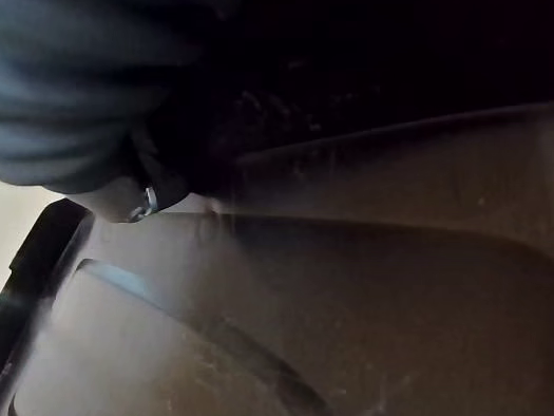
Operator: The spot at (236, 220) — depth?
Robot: 111 millimetres
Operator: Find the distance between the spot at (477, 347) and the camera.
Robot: 69 millimetres
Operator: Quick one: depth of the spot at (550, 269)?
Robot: 66 millimetres
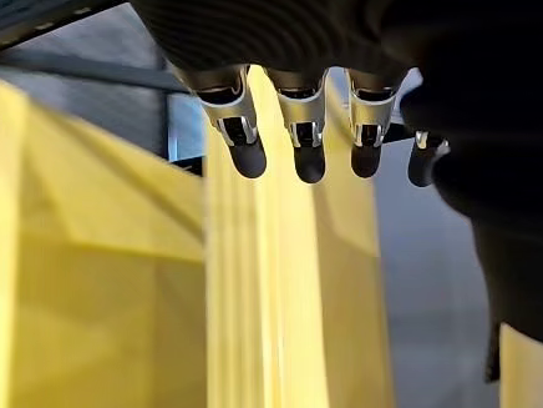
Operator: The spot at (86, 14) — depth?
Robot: 392 millimetres
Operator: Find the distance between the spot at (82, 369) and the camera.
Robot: 498 millimetres
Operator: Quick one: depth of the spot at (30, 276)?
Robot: 465 millimetres
